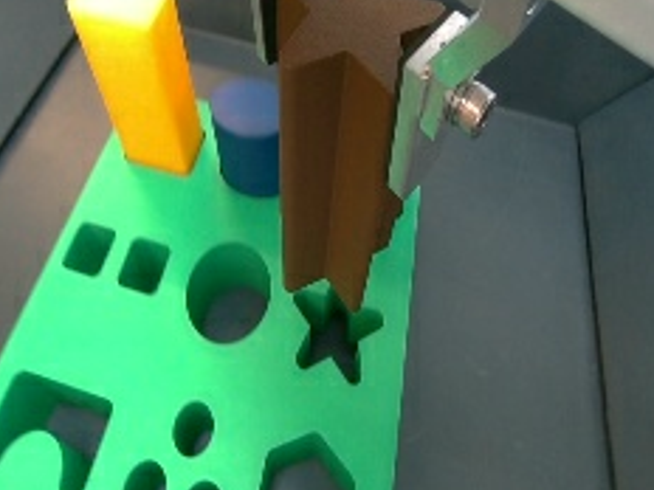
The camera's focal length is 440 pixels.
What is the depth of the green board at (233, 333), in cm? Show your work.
Physical size ≈ 22.8 cm
Opposite edges: (25, 315), (404, 349)
Apparent size = √((404 - 25)² + (349 - 315)²) = 381 px
Distance from the camera = focal length · physical size / apparent size = 440 · 22.8 / 381 = 26.3 cm
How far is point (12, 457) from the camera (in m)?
0.229
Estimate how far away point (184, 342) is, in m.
0.259
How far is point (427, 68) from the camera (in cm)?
10.8
